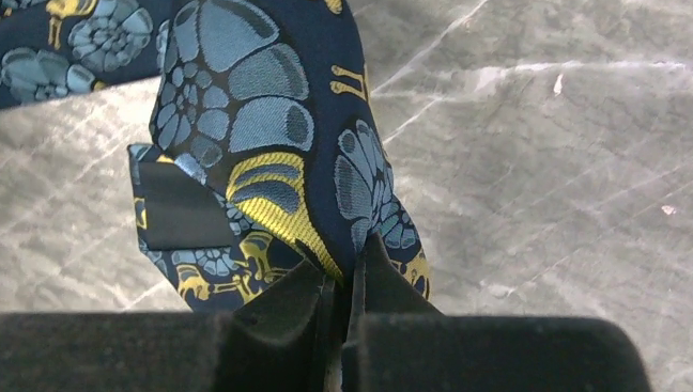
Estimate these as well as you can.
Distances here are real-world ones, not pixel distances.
direct distance pixel (317, 97)–pixel (105, 268): 211 millimetres.
pixel (105, 268)/pixel (317, 97) closer to camera: Pixel (317, 97).
greater camera distance (pixel (661, 214), pixel (72, 175)): Pixel (72, 175).
line length pixel (443, 94) to pixel (72, 175): 200 millimetres.
pixel (618, 32)/pixel (460, 194) closer to camera: Pixel (618, 32).
camera-to-pixel (443, 94) distance: 204 millimetres.
